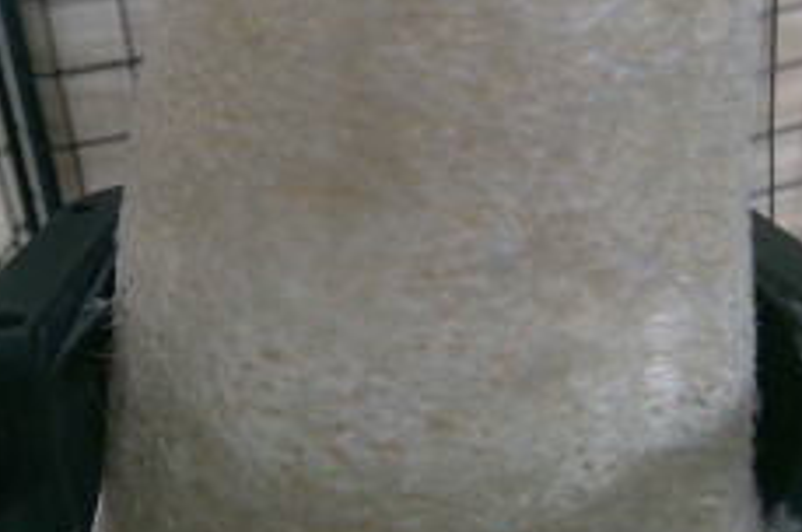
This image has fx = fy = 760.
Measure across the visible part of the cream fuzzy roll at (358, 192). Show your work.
Physical span ≈ 5.7 cm
Opposite edges: (127, 192), (744, 192)
Span in the image = 744 − 127 = 617 px
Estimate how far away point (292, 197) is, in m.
0.062
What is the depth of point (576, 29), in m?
0.061
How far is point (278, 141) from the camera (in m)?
0.063
